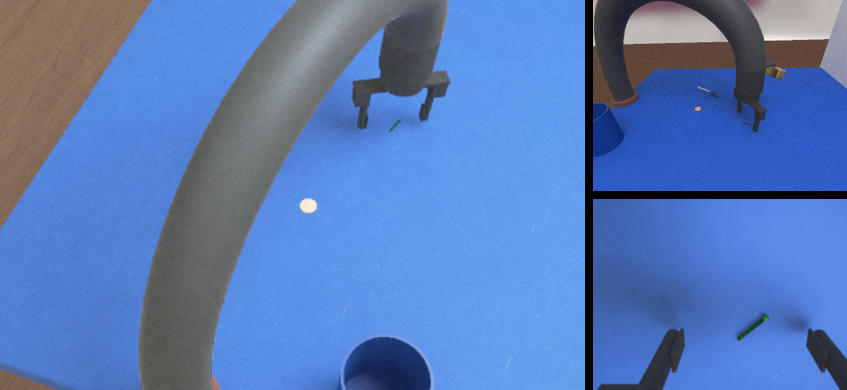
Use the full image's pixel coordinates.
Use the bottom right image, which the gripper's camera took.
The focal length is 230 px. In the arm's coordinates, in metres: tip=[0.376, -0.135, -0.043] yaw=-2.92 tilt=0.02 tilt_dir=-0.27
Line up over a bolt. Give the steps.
Bolt: at (753, 327)
Going straight down, the gripper lands at: (745, 327)
Error right in the image ≈ 0.006 m
Error up in the image ≈ 0.003 m
Image right, in the arm's axes = (cos(yaw), sin(yaw)) = (cos(-2.92), sin(-2.92)) = (-0.976, -0.220)
Image up, in the arm's axes = (-sin(yaw), cos(yaw)) = (0.220, -0.976)
Move = error right × image right + error up × image up = 0.006 × (-0.976, -0.220) + 0.003 × (0.220, -0.976) = (-0.005, -0.004) m
Target = tip + move = (0.376, -0.135) + (-0.005, -0.004) = (0.371, -0.139) m
Distance to move = √((-0.005)² + (-0.004)²) = 0.006 m
Lined up before moving (within 0.02 m)? 0.006 < 0.02, so yes
